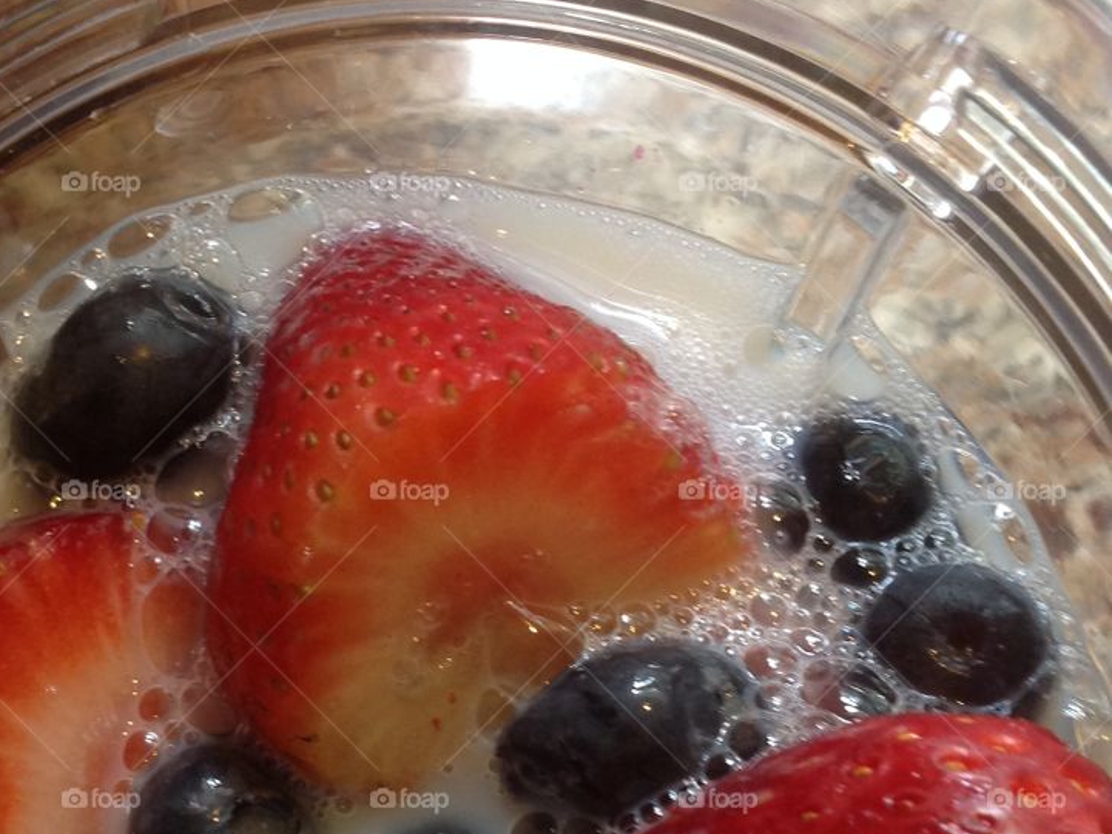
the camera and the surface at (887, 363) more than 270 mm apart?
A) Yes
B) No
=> B
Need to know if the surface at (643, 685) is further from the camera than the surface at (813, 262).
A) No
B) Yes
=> A
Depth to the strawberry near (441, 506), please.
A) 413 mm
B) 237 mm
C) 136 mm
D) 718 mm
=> C
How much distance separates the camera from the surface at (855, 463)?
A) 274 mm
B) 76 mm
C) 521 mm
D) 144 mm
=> D
